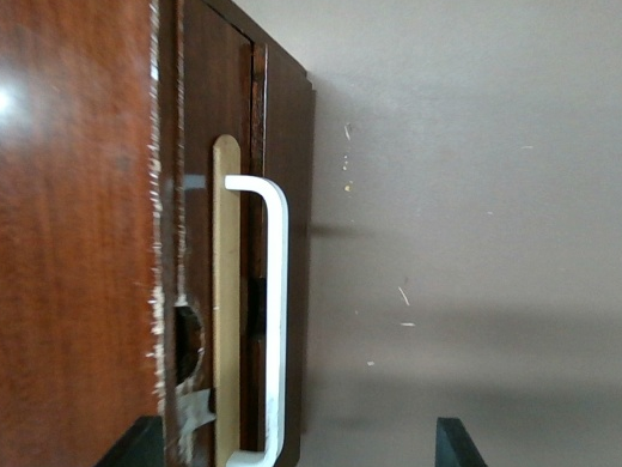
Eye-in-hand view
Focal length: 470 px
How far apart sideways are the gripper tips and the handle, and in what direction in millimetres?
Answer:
35 mm to the left or so.
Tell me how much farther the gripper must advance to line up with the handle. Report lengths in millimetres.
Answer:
That'd be 78 mm.
